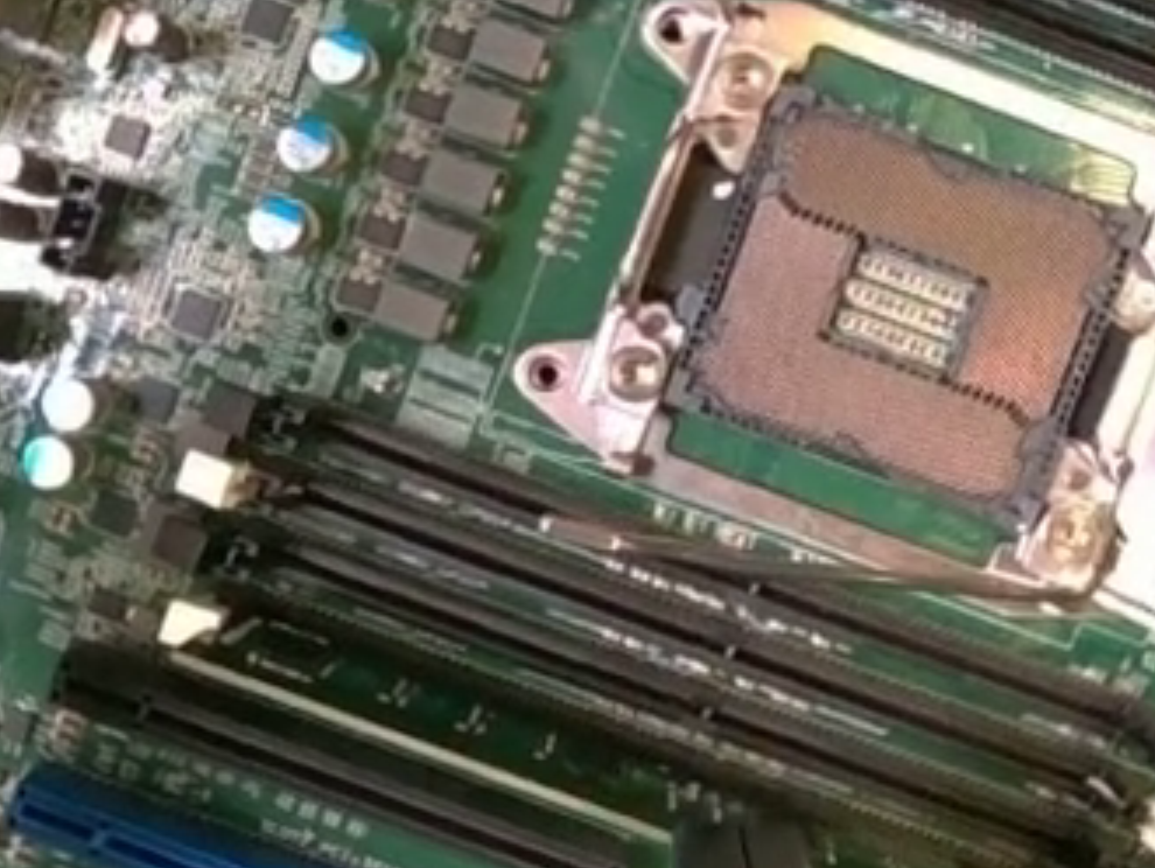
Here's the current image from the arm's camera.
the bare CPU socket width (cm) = 5.8
